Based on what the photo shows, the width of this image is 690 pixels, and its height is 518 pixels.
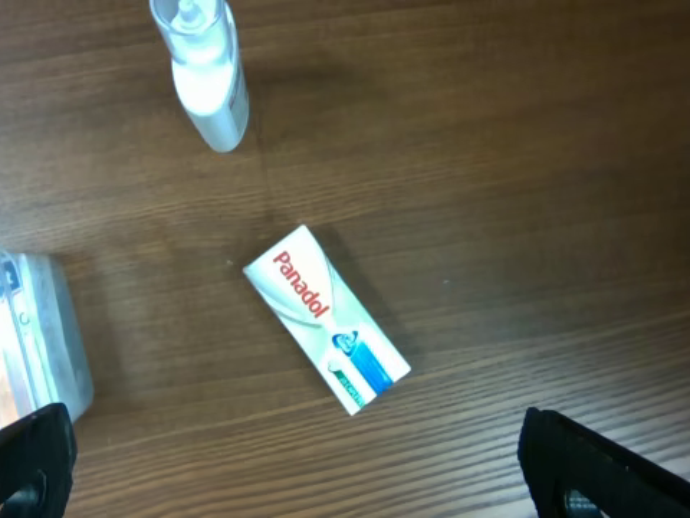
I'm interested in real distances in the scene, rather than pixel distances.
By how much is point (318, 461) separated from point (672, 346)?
0.912ft

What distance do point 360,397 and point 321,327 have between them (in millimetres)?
54

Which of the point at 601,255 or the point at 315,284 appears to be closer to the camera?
the point at 315,284

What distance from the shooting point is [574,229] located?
1.173 feet

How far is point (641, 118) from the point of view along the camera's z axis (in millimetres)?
367

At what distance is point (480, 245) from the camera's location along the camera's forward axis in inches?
13.65

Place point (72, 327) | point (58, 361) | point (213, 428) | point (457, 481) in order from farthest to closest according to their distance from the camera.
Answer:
point (457, 481) > point (213, 428) > point (72, 327) > point (58, 361)

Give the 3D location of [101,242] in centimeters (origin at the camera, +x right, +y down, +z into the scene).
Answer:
(-16.7, -1.1, 30.7)

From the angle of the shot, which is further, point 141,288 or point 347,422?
point 347,422

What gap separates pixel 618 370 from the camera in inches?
14.23

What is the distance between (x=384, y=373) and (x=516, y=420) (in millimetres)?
115

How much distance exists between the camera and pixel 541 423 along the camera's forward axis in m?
0.09

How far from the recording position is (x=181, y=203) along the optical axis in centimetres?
31.5

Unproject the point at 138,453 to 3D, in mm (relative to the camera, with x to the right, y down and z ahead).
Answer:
(-142, 134, 309)

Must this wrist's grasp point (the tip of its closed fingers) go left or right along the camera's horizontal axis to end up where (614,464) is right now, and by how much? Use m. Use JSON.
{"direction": "right", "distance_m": 0.048}

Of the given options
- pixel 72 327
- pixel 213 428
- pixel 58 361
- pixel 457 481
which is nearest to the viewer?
pixel 58 361

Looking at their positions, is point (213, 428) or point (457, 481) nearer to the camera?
point (213, 428)

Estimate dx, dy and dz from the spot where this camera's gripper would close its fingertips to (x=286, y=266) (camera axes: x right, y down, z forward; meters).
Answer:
(-0.030, -0.030, 0.202)

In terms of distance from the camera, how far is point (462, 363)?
0.34 meters

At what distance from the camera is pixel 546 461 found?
0.09m

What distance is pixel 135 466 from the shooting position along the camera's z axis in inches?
12.16

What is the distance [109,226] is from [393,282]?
0.660 ft

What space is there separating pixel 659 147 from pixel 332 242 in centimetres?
25.9

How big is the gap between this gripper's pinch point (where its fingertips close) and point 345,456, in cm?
25.8

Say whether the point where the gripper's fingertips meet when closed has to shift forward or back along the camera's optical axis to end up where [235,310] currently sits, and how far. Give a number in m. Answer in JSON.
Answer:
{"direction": "forward", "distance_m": 0.225}

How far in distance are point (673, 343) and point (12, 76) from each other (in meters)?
0.51

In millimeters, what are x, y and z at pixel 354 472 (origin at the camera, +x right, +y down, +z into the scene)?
(6, 151, 331)
